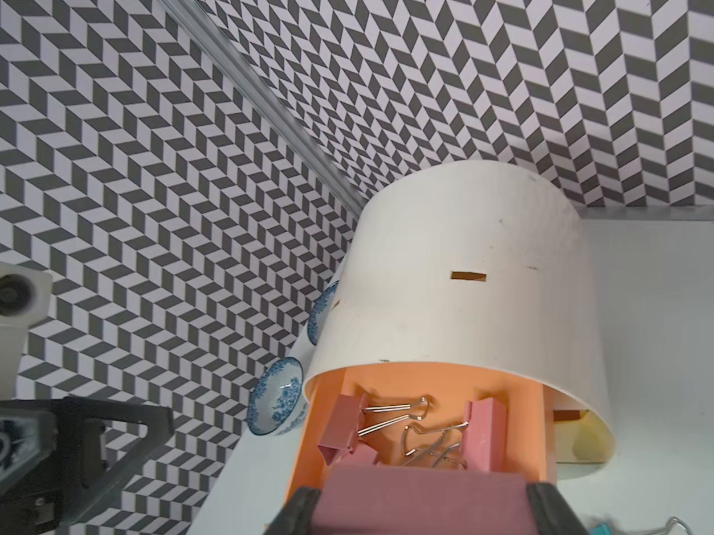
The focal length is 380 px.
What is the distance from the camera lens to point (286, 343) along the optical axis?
792mm

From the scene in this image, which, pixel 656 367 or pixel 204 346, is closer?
pixel 656 367

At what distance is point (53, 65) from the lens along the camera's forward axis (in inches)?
21.31

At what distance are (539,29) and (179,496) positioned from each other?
32.54 inches

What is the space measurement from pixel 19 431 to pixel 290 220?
0.623 m

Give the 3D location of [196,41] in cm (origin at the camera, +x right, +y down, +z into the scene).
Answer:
(-24.5, -32.9, 63.5)

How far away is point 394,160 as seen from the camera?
0.655 meters

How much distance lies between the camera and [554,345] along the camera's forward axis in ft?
0.688

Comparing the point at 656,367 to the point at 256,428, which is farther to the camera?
the point at 256,428

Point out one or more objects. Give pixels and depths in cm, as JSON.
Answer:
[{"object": "pink clip", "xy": [417, 500], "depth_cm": 7.8}]

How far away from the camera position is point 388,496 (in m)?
0.079

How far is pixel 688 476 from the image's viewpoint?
27.9 cm

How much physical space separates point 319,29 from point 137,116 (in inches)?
11.72

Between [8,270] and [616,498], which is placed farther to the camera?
[616,498]

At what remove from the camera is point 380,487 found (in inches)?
3.19

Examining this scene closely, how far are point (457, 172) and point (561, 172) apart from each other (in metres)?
0.272

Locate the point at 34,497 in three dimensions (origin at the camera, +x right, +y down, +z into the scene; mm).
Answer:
(-157, 106, 202)

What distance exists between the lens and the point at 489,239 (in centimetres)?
24.4
